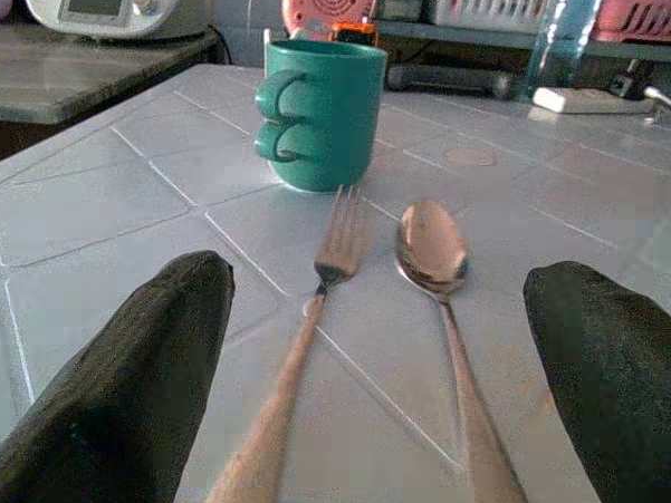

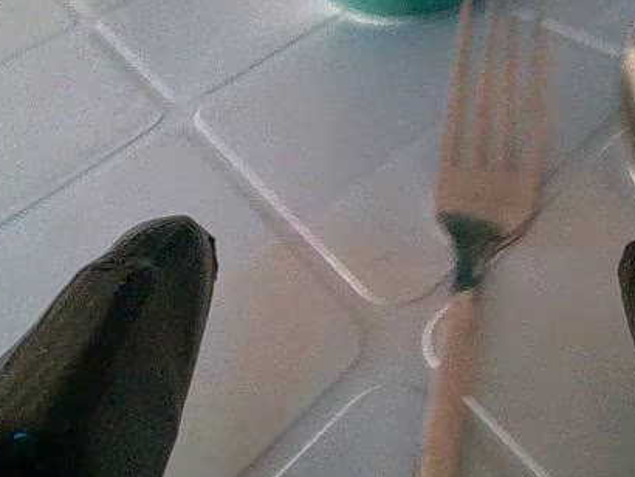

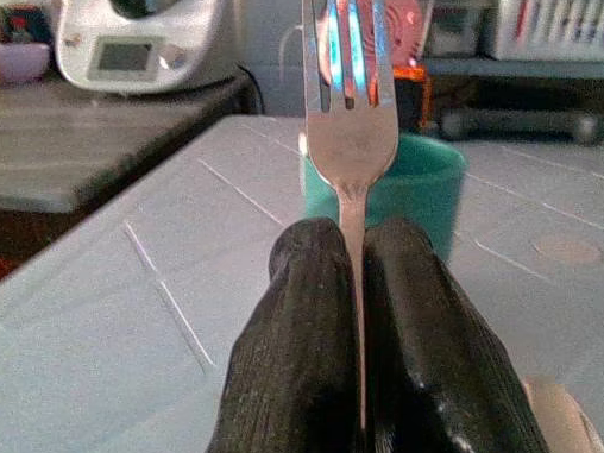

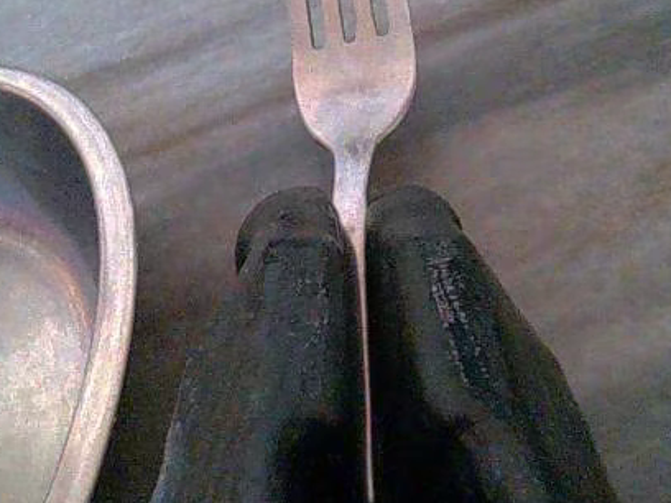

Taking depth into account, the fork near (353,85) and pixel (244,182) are 3 cm apart.
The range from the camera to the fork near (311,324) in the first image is 20 cm.
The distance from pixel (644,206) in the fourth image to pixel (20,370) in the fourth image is 11 cm.
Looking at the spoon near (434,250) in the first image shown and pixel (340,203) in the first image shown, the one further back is pixel (340,203) in the first image shown.
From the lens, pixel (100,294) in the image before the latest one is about 29 cm away.
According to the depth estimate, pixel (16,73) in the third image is 93 cm from the camera.
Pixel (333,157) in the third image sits 12 cm from the camera.
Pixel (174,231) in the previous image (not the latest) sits 37 cm from the camera.
